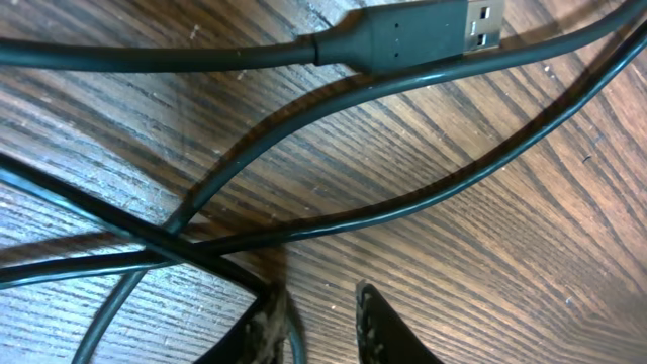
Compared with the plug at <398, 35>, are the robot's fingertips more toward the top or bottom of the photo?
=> Bottom.
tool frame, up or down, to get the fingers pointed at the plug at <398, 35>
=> Up.
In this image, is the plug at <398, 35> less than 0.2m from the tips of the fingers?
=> Yes.
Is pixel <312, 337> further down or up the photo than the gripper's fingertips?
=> Down.
